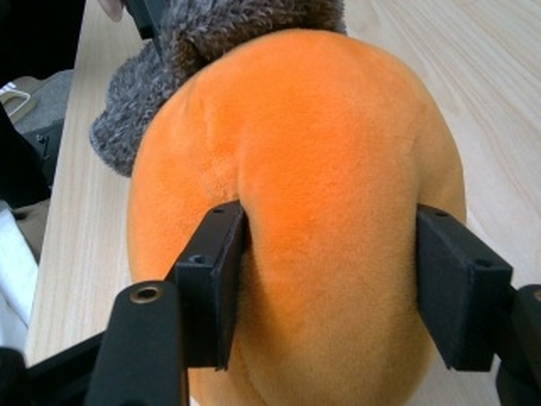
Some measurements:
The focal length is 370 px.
**Question:** In this picture, how far from the camera is pixel 38,115?
a) 1.524 m
b) 0.709 m
**Answer:** a

**Question:** How far off is pixel 318,105 from pixel 349,212?
a) 0.102 m
b) 0.052 m
c) 0.027 m
**Answer:** c

**Question:** Camera-to-pixel 438,315 range?
a) 0.077 m
b) 0.160 m
c) 0.111 m
**Answer:** a

